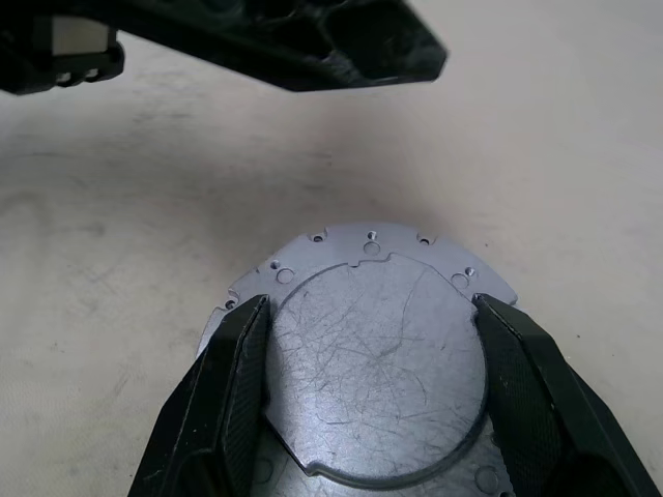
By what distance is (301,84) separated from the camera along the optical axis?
0.075m

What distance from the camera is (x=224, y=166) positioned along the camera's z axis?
0.559ft

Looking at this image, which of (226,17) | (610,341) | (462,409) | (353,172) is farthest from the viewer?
(353,172)

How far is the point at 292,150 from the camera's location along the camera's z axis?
17.7 centimetres

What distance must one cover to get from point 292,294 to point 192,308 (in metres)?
0.040

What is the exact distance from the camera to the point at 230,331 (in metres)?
0.087

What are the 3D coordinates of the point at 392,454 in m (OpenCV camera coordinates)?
(0.013, 0.043, 0.085)

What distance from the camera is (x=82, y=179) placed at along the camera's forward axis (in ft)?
0.524

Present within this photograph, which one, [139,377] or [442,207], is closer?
[139,377]

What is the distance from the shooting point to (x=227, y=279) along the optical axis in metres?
0.135

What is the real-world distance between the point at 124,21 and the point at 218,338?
0.059m

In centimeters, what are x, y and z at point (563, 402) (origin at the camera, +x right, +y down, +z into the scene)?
(4.0, 2.6, 6.8)

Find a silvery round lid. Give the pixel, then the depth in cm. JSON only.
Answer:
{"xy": [375, 362], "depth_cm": 9.7}

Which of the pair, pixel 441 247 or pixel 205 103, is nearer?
pixel 441 247

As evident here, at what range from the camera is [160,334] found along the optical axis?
12.2 centimetres

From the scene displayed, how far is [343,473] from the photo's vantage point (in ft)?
0.276

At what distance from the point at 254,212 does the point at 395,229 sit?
0.060 meters
